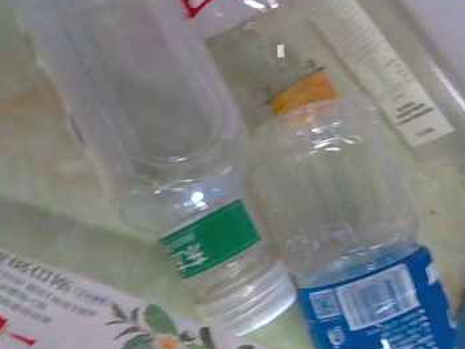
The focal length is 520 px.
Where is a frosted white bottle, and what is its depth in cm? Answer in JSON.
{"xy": [435, 41], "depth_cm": 24.6}
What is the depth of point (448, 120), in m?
0.25
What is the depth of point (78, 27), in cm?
18.6
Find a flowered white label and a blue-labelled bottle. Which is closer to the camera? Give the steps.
Flowered white label: pixel (36, 312), depth: about 16.5 cm
Blue-labelled bottle: pixel (326, 183), depth: about 21.2 cm
Compare the depths: 16.5 < 21.2
Closer to the camera: flowered white label
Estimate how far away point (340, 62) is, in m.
0.28
